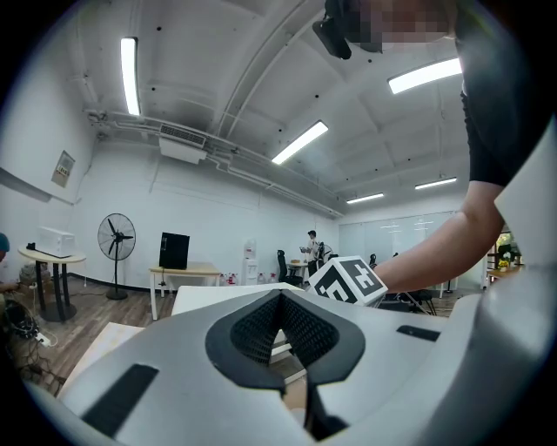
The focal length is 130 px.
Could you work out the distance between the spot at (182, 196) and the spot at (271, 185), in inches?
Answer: 82 in
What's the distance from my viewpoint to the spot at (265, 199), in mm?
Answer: 3664 mm
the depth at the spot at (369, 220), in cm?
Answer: 436 cm
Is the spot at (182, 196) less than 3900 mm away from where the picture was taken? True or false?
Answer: true
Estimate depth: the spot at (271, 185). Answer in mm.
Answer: 3229 mm
